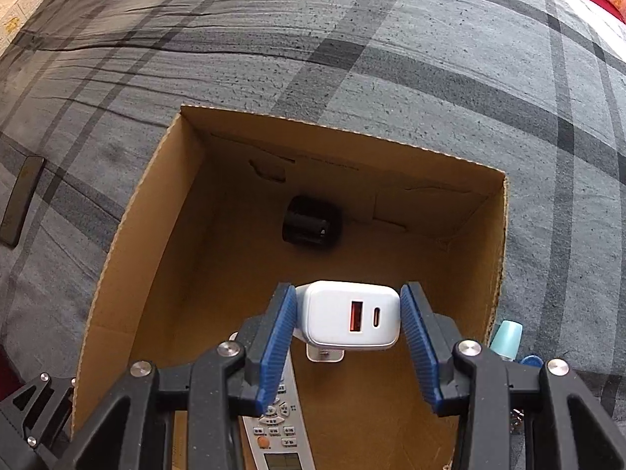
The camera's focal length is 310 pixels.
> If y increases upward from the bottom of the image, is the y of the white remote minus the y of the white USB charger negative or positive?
negative
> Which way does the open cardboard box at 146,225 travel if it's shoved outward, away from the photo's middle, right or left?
left
